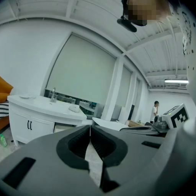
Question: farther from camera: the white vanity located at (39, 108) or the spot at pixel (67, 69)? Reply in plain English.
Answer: Between the white vanity located at (39, 108) and the spot at pixel (67, 69), the greater distance from the camera belongs to the spot at pixel (67, 69).

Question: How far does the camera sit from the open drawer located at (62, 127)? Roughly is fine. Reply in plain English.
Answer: The depth of the open drawer located at (62, 127) is 62 centimeters.

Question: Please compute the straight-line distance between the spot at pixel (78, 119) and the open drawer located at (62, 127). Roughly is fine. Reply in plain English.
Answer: The spot at pixel (78, 119) and the open drawer located at (62, 127) are 25 centimeters apart.

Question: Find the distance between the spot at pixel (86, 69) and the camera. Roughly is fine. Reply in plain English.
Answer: The depth of the spot at pixel (86, 69) is 127 centimeters.

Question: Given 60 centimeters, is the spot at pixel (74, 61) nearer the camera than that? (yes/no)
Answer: No

